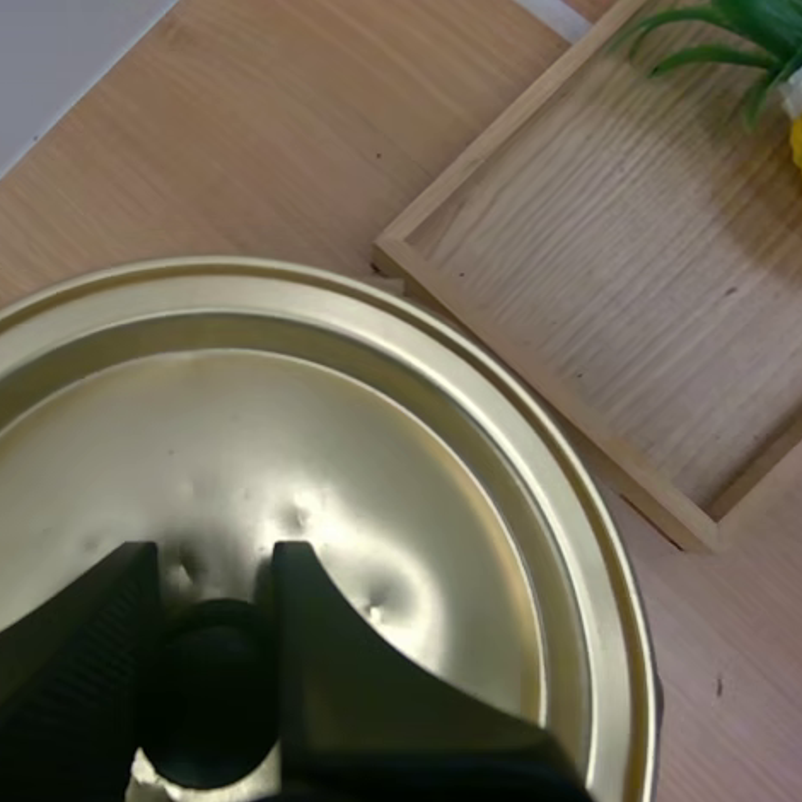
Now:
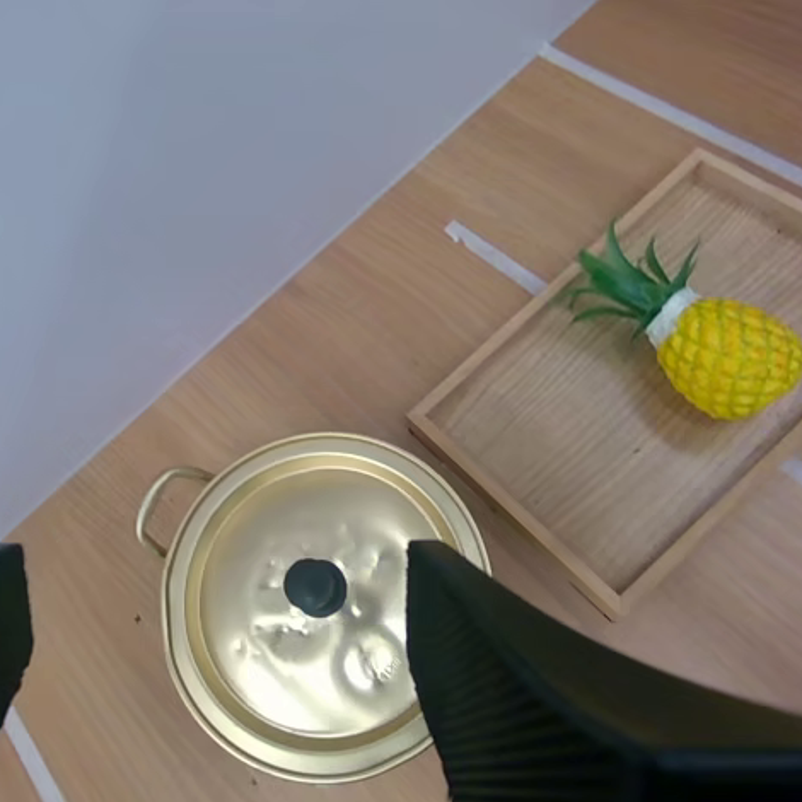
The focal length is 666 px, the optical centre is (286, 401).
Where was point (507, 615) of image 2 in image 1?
on the gripper
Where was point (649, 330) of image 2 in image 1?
[790, 84]
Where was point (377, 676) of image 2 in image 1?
hidden
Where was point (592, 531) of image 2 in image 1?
[663, 418]
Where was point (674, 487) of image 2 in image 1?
[788, 346]
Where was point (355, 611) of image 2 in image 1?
hidden
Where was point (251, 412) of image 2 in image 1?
[115, 242]
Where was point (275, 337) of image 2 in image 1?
[148, 115]
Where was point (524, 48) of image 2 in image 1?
out of view
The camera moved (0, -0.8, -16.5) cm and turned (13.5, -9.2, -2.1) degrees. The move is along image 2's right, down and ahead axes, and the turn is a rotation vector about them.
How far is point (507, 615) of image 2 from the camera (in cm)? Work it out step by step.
In image 1: it moves with the camera, so can't triangulate
Depth ≈ 8.2 cm
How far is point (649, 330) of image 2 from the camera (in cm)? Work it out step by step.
In image 1: (790, 84)
Lens distortion: small
With the camera's turn undone = (790, 84) rotated by (-13.5, 9.2, 2.1) degrees = (939, 250)
Parallax in x = 939 - 649 = 290 px
Pixels from centre = 939 - 286 = 653 px
Depth = (focal length × move right - pixels from centre × move ahead) / parallax = (666 × 0 - 653 × (-16.5)) / 290 = (0 - (-10774.5)) / 290 = 10774.5 / 290 = 37.2 cm
